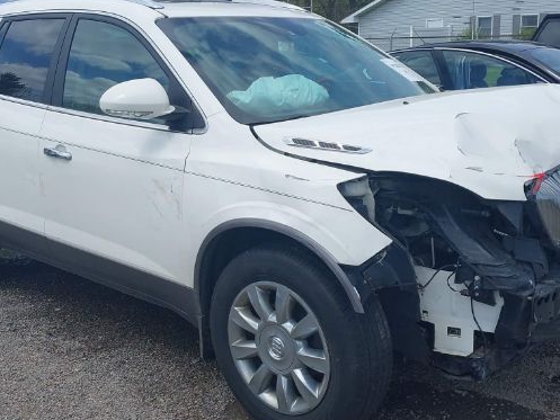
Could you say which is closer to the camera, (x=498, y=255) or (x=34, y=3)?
(x=498, y=255)

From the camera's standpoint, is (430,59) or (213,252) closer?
(213,252)

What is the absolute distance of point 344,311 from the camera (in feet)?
10.9

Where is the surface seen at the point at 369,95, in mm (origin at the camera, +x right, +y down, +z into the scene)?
(480, -620, 4491)

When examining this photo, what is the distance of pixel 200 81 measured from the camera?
403 cm

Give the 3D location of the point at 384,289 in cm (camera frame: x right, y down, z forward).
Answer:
(44, 33, 346)

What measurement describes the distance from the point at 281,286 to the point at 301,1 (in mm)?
47808

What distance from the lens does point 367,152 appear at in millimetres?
3435

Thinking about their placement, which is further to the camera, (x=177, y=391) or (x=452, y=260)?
(x=177, y=391)

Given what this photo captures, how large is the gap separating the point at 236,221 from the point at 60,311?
2.27m

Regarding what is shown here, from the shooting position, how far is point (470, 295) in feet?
10.9

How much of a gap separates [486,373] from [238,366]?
1102 mm

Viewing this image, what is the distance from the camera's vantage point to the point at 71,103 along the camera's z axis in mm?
4632

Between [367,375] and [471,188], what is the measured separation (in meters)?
0.85

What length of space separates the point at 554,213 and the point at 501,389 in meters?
1.13

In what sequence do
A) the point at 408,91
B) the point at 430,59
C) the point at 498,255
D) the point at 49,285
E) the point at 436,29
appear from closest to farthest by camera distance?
the point at 498,255 < the point at 408,91 < the point at 49,285 < the point at 430,59 < the point at 436,29

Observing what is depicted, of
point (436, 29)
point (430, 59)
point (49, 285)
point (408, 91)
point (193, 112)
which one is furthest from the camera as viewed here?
point (436, 29)

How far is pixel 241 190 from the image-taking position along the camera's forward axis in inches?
144

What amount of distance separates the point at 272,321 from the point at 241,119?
0.95 metres

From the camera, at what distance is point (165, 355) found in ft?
15.3

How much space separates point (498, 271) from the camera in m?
3.22

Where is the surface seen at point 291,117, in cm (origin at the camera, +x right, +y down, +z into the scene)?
(5, -44, 397)

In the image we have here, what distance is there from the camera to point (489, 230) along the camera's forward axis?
344 cm
